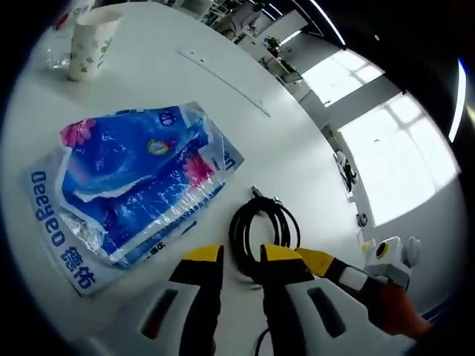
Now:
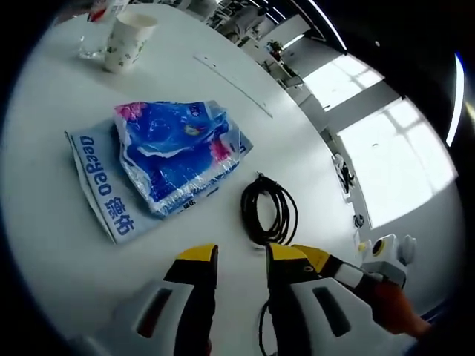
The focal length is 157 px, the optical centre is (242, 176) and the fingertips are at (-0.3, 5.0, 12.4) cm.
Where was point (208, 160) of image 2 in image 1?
[181, 186]
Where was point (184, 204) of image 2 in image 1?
[150, 249]
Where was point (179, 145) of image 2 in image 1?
[135, 175]
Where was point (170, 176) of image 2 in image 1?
[128, 216]
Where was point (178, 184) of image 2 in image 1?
[140, 226]
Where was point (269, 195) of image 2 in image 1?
[266, 215]
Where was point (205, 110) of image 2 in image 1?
[181, 116]
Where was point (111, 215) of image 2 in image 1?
[69, 268]
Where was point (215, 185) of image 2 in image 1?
[192, 218]
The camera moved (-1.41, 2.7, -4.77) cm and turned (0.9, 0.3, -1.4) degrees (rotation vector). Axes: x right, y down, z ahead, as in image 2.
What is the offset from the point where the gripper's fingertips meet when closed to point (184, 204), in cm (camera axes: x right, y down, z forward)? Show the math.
Match in image 1: (150, 249)
Lens distortion: too large to triangulate
Depth by eye ≈ 13.8 cm
Right of the camera ≈ -5.4 cm
Down from the camera ≈ 2.6 cm
Offset = (right, down, depth) − fingertips = (-5.4, 2.6, 13.8) − (-0.3, 5.0, 12.4) = (-5.1, -2.4, 1.4) cm
Is that point where the fingertips would close? no
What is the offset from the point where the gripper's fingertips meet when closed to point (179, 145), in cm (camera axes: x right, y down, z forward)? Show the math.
Match in image 1: (135, 175)
Lens distortion: too large to triangulate
Depth by eye ≈ 13.4 cm
Right of the camera ≈ -5.8 cm
Down from the camera ≈ -2.8 cm
Offset = (right, down, depth) − fingertips = (-5.8, -2.8, 13.4) − (-0.3, 5.0, 12.4) = (-5.5, -7.8, 1.0) cm
Is that point where the fingertips would close? no
